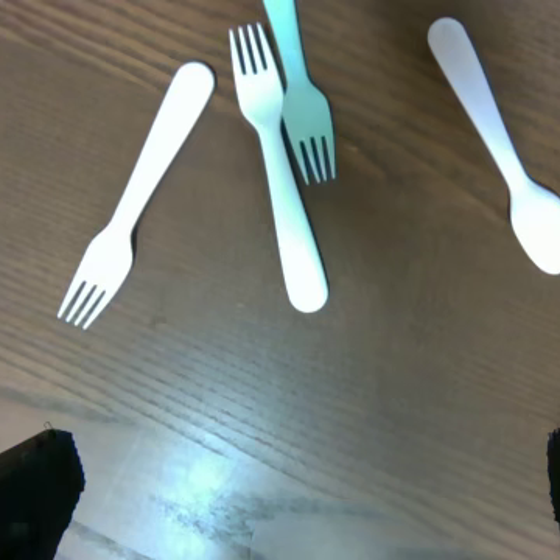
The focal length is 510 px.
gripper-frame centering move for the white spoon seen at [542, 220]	right 13.3 centimetres, down 2.3 centimetres
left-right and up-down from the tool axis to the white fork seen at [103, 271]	left 11.5 centimetres, down 4.8 centimetres
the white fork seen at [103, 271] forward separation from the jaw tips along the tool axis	18.6 centimetres
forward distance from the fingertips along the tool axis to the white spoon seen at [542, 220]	20.2 centimetres
